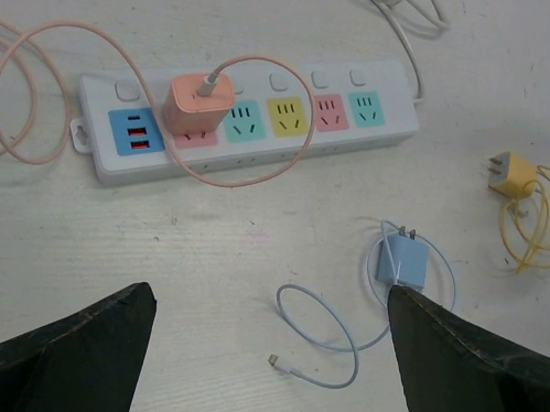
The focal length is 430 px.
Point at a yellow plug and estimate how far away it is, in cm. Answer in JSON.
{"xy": [515, 175], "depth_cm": 48.1}
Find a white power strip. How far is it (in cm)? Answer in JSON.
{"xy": [363, 98], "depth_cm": 40.4}
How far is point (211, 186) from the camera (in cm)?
36.3
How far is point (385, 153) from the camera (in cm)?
44.5
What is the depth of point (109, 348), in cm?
11.5
